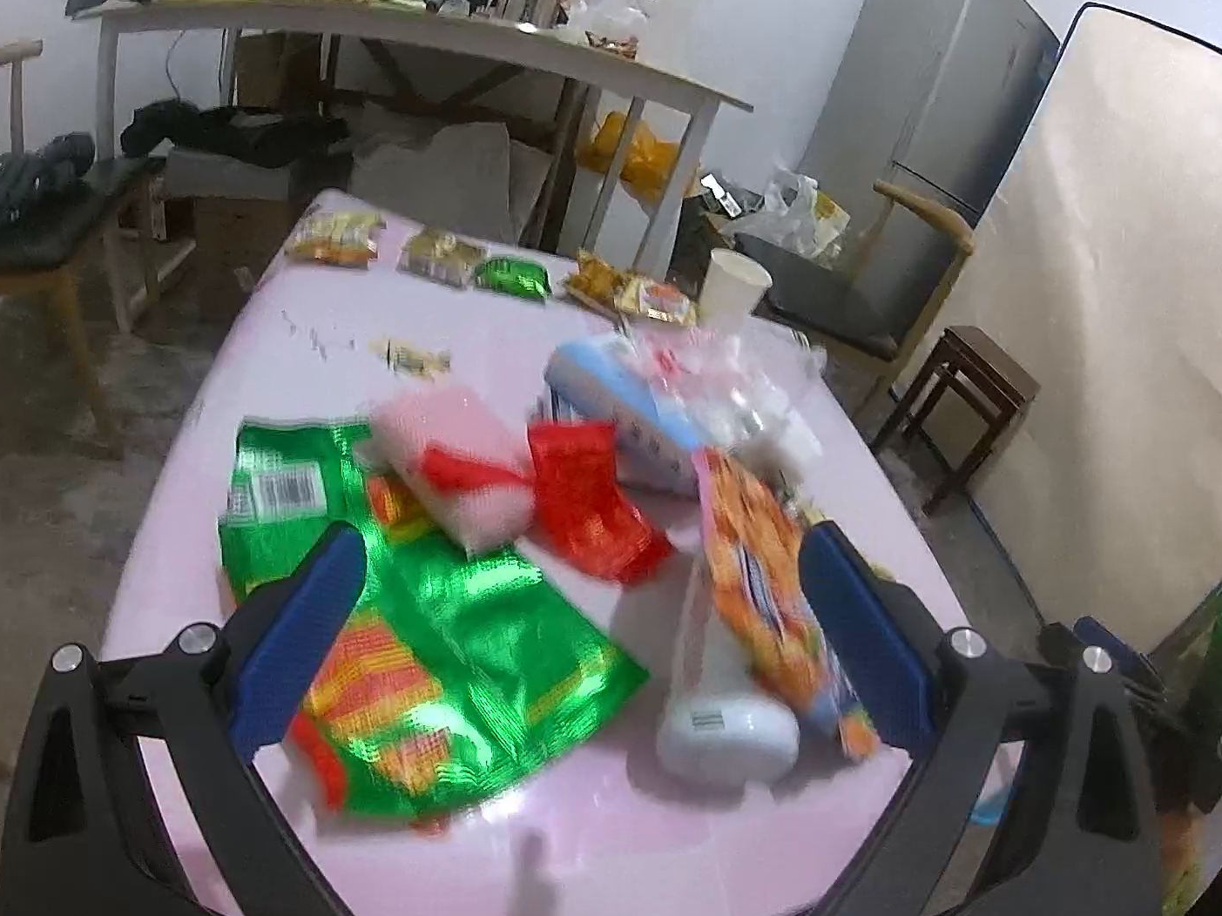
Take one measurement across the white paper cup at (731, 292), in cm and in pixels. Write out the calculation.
Physical size ≈ 6.3 cm
Edges: (703, 284), (758, 301)
Apparent size = √((758 − 703)² + (301 − 284)²) = 58 px
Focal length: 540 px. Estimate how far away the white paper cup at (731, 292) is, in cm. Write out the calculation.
Distance = focal length × physical size ÷ apparent size = 540 × 6.3 ÷ 58 = 58.7 cm
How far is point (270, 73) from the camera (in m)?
1.173
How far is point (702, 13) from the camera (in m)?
0.627
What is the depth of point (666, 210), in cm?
83.3
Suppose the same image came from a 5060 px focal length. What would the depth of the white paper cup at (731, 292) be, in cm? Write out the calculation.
Distance = focal length × physical size ÷ apparent size = 5060 × 6.3 ÷ 58 = 549.6 cm
